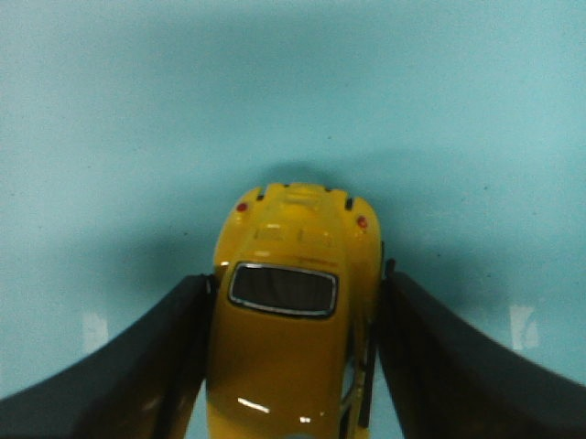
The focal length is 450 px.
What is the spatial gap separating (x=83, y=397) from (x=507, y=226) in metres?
0.143

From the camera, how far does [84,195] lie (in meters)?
0.168

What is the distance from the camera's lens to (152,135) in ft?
0.549

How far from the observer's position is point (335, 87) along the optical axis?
0.165m

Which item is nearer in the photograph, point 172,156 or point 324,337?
point 324,337

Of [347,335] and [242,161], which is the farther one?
[242,161]

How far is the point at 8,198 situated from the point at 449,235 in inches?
6.38

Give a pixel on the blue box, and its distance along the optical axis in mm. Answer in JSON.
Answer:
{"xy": [293, 91], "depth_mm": 165}

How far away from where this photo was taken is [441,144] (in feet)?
0.531

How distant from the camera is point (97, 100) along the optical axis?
16.8 centimetres

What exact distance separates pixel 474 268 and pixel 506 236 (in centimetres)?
1.6

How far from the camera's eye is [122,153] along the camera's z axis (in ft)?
0.551

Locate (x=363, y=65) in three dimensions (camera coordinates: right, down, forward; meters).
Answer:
(0.025, -0.049, 0.164)

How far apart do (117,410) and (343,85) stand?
0.129 m

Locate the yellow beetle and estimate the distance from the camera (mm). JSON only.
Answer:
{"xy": [283, 357], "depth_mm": 101}

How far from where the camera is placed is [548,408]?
2.40 inches

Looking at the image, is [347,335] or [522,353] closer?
[347,335]

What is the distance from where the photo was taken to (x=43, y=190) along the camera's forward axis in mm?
169

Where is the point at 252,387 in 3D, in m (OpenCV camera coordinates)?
(-0.009, 0.042, 0.101)
